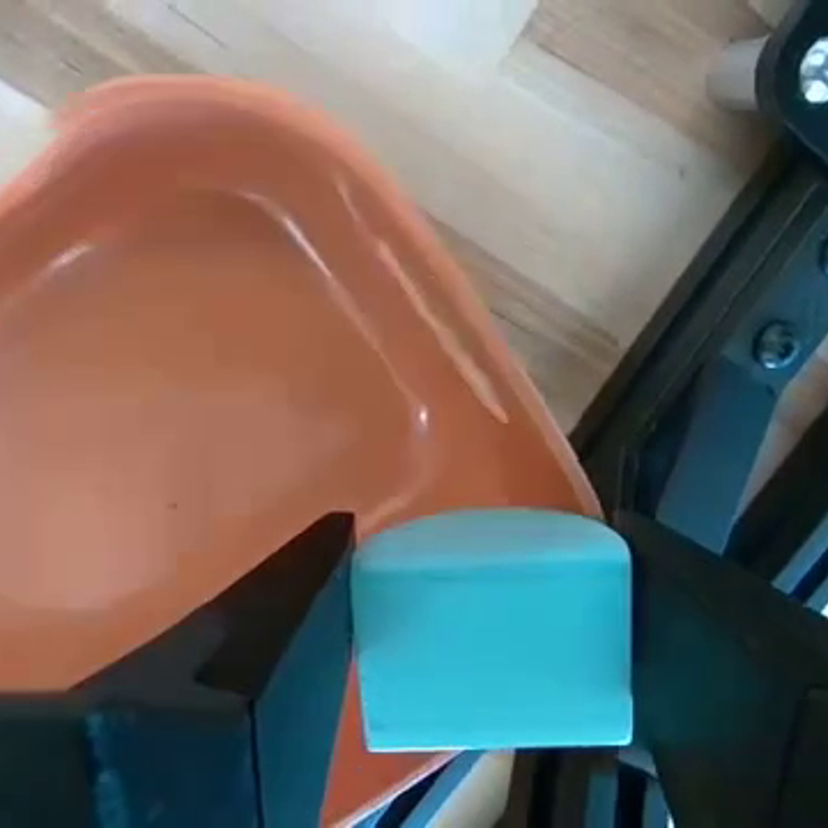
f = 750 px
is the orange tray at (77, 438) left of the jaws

yes

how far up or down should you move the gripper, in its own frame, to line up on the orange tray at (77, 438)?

up: 0.001 meters

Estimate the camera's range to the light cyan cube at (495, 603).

0.094 meters

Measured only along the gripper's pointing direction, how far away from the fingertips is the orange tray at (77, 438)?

0.041 meters

